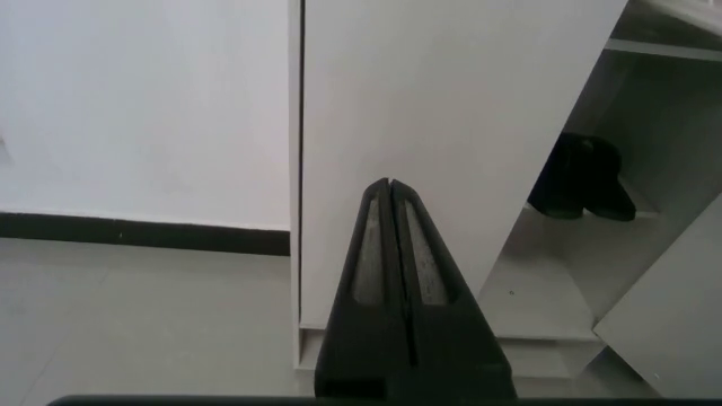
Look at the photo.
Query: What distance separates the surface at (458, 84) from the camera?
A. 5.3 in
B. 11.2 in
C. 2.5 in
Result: B
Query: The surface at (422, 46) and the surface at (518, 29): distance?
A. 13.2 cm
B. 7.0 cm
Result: B
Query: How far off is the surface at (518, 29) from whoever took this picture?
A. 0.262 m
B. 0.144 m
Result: A
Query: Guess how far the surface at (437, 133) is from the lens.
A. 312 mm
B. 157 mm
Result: A
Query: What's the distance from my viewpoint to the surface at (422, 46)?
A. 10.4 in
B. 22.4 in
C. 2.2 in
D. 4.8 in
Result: A
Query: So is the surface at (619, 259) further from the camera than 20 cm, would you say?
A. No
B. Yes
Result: B
